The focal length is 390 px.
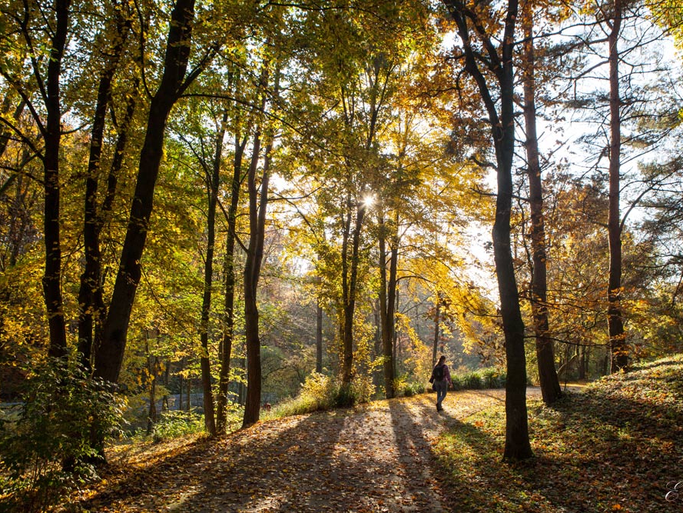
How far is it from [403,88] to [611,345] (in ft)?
25.1

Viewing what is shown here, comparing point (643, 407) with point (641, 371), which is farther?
point (641, 371)

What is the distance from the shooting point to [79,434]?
450cm

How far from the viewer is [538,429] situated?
7.61m

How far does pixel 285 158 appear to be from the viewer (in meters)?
7.95

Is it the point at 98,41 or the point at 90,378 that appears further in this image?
the point at 98,41

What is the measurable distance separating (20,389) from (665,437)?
8.23 metres

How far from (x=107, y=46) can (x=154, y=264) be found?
175 inches

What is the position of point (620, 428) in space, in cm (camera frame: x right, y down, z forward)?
(461, 282, 637)

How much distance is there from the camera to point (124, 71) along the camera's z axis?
680 cm

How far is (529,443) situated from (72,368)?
691cm

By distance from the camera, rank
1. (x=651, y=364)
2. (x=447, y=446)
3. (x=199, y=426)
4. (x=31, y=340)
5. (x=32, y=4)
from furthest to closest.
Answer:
(x=199, y=426) → (x=31, y=340) → (x=651, y=364) → (x=447, y=446) → (x=32, y=4)

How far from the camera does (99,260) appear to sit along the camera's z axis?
22.5ft

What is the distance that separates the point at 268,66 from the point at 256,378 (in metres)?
8.26

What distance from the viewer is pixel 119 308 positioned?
606cm

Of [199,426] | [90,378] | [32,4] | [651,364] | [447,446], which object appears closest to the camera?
[90,378]

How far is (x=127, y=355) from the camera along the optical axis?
15771 millimetres

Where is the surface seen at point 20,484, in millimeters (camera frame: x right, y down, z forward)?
(-3193, 2271, 4023)

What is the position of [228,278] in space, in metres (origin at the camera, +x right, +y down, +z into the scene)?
(-3.27, 0.62, 11.55)

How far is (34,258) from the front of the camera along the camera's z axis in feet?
29.9

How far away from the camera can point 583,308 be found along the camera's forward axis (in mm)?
7103

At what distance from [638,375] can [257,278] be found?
9815 millimetres

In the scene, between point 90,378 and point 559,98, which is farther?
point 559,98
